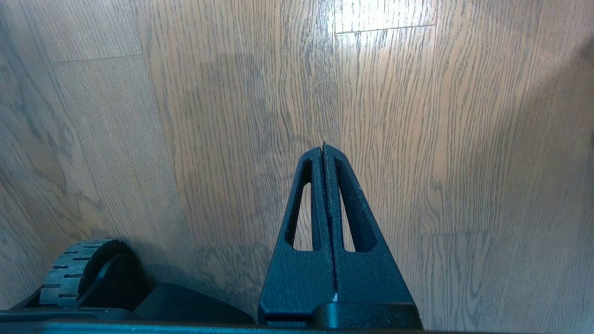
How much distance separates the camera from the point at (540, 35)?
Roughly 14.6 inches.
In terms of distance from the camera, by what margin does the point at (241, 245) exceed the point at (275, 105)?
3.4 inches farther.
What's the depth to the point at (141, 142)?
That's 17.1 inches.
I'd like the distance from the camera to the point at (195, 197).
18.3 inches from the camera.
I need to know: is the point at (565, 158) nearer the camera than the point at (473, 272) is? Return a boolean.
true
